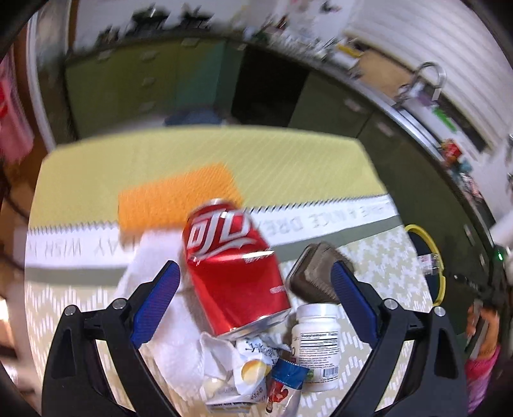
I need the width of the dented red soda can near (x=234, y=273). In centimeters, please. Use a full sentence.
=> The dented red soda can near (x=234, y=273) has a width of 6.9cm.
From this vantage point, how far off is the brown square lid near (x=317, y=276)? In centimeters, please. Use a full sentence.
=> Looking through the camera, the brown square lid near (x=317, y=276) is about 18.5cm away.
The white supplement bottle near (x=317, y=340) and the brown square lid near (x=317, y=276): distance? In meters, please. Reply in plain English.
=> Straight-line distance, the white supplement bottle near (x=317, y=340) to the brown square lid near (x=317, y=276): 0.068m.
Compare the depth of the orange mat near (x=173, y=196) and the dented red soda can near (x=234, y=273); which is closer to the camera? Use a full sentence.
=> Of the orange mat near (x=173, y=196) and the dented red soda can near (x=234, y=273), the shallower in depth is the dented red soda can.
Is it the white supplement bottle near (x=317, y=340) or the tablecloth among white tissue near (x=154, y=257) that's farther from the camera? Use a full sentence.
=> Depth comparison of the white supplement bottle near (x=317, y=340) and the tablecloth among white tissue near (x=154, y=257): the farther is the tablecloth among white tissue.
